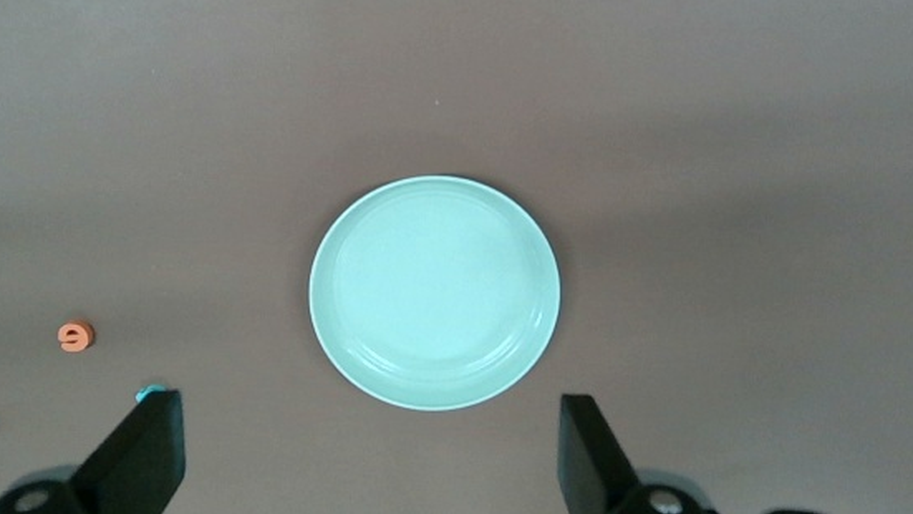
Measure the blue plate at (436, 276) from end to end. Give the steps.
Physical size ~ 19.7 cm
Opposite edges: (310, 292), (559, 292)
Size in pixels = 559 - 310 = 249 px
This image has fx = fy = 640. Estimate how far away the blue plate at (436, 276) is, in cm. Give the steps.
Distance from the camera = focal length * physical size / size in pixels = 640 * 19.7 / 249 = 50.6 cm
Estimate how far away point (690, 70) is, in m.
0.488
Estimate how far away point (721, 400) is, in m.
0.549
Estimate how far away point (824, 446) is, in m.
0.559
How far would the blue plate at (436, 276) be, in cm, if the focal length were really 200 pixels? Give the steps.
Distance from the camera = focal length * physical size / size in pixels = 200 * 19.7 / 249 = 15.8 cm
